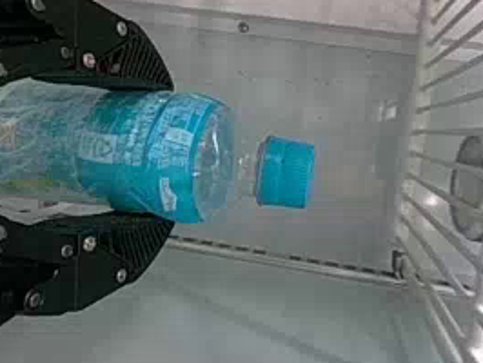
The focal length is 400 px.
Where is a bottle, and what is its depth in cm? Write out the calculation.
Pixel: (133, 151)
Edge pixels: (135, 211), (145, 93)
Span in the image = √((145 - 135)² + (211 - 93)²) = 118 px
Actual span ≈ 5.0 cm
Depth = focal length × actual span / span in the image = 400 × 5.0 / 118 = 16.9 cm
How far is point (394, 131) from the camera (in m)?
0.323
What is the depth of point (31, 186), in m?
0.174
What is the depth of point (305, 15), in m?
0.320
